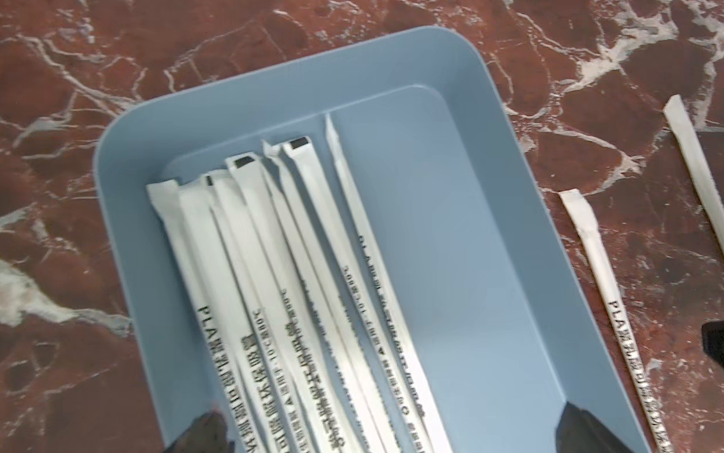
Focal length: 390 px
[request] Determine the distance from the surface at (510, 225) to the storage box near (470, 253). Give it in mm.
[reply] Estimated: 26 millimeters.
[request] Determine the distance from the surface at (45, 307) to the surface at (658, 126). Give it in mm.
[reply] Estimated: 365 millimeters.
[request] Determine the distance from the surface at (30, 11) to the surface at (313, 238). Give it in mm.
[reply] Estimated: 193 millimeters.
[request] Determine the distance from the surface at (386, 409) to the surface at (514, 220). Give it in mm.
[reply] Estimated: 112 millimeters.
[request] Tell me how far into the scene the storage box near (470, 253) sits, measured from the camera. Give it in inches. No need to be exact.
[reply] That's 8 inches.
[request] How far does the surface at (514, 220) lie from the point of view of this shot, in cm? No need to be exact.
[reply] Approximately 20 centimeters.
